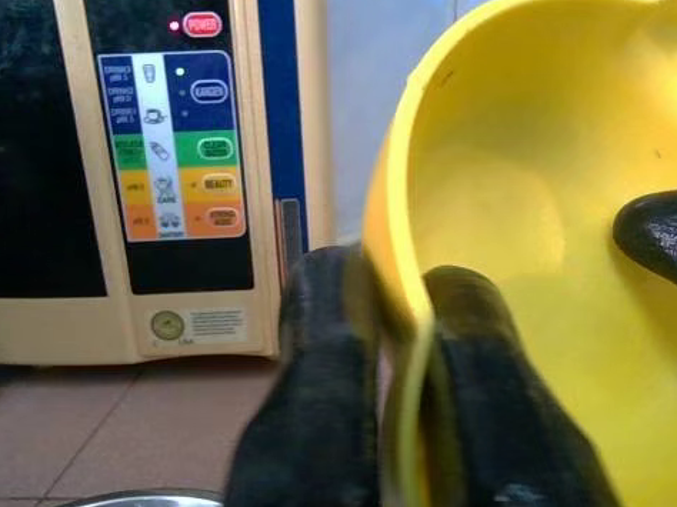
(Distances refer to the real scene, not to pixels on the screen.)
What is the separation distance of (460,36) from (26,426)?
1.067 feet

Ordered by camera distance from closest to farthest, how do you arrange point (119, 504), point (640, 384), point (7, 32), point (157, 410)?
1. point (640, 384)
2. point (119, 504)
3. point (7, 32)
4. point (157, 410)

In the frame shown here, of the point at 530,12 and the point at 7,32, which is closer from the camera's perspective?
the point at 530,12

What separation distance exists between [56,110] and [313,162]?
0.138 metres

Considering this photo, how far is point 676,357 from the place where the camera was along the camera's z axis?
0.474ft

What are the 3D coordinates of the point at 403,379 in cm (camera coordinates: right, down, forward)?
(0.9, 1.7, 7.9)

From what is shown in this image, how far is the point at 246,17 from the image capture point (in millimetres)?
298

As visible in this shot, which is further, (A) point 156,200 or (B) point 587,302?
(A) point 156,200

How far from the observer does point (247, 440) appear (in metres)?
0.063

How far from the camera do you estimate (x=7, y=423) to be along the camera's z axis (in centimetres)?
32.6

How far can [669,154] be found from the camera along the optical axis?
15.5cm

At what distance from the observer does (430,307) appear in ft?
0.272

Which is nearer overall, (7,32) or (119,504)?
(119,504)

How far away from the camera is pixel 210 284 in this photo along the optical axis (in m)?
0.333

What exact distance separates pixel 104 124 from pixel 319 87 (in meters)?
0.115

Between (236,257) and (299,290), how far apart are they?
248 mm

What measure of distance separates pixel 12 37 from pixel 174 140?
9.4cm

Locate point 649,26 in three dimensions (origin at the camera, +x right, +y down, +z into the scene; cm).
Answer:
(7.6, -5.6, 14.0)

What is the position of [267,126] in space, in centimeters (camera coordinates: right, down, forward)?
(-3.8, -6.8, 31.2)

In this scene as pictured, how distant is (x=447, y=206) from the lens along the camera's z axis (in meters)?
0.144

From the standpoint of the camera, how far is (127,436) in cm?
31.3

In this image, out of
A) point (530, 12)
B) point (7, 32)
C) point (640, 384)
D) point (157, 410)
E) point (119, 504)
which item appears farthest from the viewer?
point (157, 410)

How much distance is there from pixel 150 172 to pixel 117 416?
0.463ft
